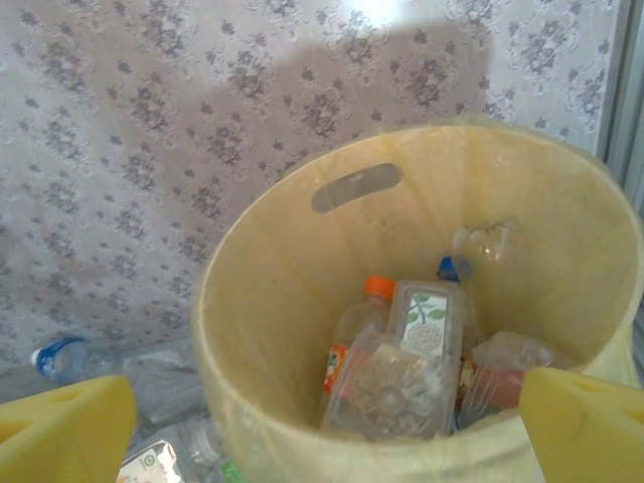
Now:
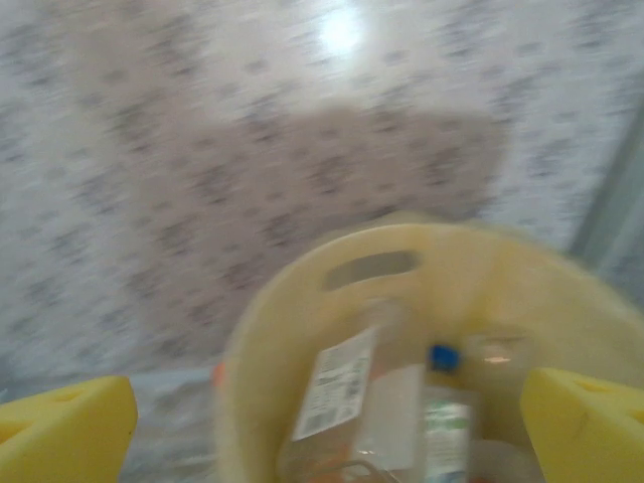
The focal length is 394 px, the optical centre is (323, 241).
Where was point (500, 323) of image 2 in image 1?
[497, 218]
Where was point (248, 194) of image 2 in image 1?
[254, 149]
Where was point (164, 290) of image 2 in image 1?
[211, 251]
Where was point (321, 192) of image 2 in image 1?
[318, 133]
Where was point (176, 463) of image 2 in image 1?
hidden
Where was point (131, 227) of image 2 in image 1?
[169, 198]
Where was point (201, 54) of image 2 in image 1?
[180, 30]
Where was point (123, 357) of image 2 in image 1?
hidden
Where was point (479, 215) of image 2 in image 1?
hidden
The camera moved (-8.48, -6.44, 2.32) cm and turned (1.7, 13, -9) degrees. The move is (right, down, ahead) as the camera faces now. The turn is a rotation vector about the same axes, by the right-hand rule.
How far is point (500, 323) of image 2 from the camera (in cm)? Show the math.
Match in image 1: (497, 218)
Lens distortion: small
Without the rotation = (497, 218) rotated by (-1.7, -13, 9) degrees = (399, 250)
Parallax in x = 399 - 500 = -101 px
Pixels from centre = 399 - 323 = 76 px
Depth = (focal length * move right - pixels from centre * move ahead) / parallax = (394 * (-8.48) - 76 * 2.32) / (-101) = (-3341.12 - 176.32) / (-101) = -3517.44 / (-101) = 34.8 cm
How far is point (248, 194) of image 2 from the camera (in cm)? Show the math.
Match in image 1: (254, 149)
Lens distortion: small
Without the rotation = (254, 149) rotated by (-1.7, -13, 9) degrees = (173, 138)
Parallax in x = 173 - 248 = -75 px
Pixels from centre = 173 - 323 = -150 px
Depth = (focal length * move right - pixels from centre * move ahead) / parallax = (394 * (-8.48) - (-150) * 2.32) / (-75) = (-3341.12 - (-348)) / (-75) = -2993.12 / (-75) = 39.9 cm
